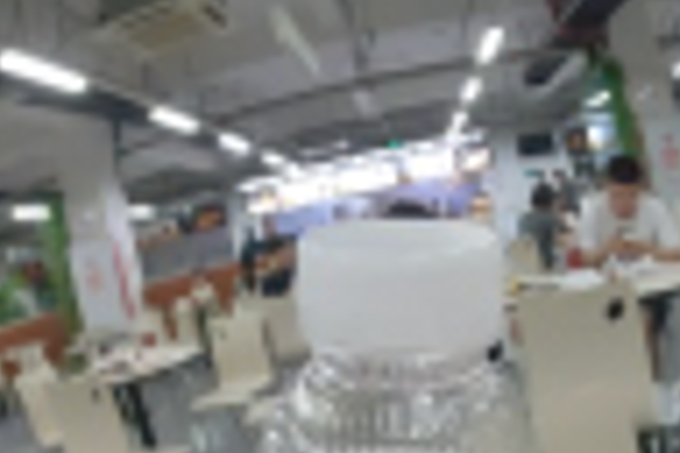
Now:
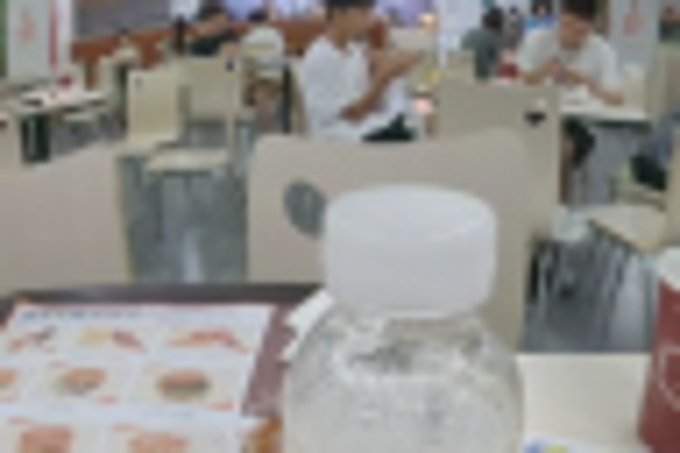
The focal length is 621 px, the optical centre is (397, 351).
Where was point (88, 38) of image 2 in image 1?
[158, 280]
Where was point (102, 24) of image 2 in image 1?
[168, 263]
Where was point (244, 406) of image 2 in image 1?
out of view
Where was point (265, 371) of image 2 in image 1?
out of view
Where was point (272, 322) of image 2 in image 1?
out of view
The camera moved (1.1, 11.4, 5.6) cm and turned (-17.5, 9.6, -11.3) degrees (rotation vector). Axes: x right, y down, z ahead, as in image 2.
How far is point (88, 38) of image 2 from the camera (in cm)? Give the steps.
Same point in image 1: (158, 280)
Lens distortion: too large to triangulate
Estimated depth ≈ 632.2 cm
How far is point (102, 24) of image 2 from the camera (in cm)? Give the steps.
Same point in image 1: (168, 263)
Lens distortion: too large to triangulate
Estimated depth ≈ 632.0 cm
